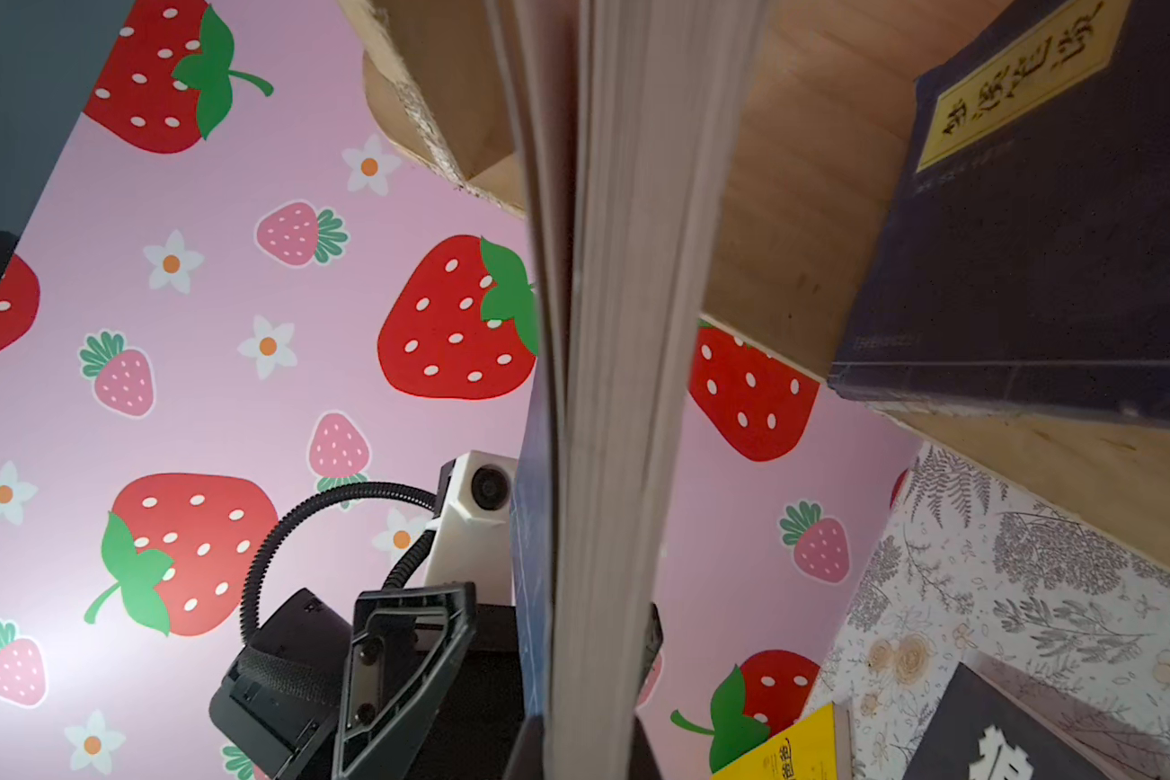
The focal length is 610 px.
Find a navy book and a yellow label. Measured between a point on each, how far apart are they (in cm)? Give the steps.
Navy book: pixel (1167, 243), depth ≈ 12.3 cm
Yellow label: pixel (1066, 48), depth ≈ 17.6 cm
Offset across the image ≈ 7.1 cm
Depth offset = 17.6 − 12.3 = 5.3 cm
Total distance = √(offset across the image² + depth offset²) = √(7.1² + 5.3²) = 8.9 cm
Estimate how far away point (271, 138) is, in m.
0.661
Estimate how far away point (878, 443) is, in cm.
67.2
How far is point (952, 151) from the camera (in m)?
0.222
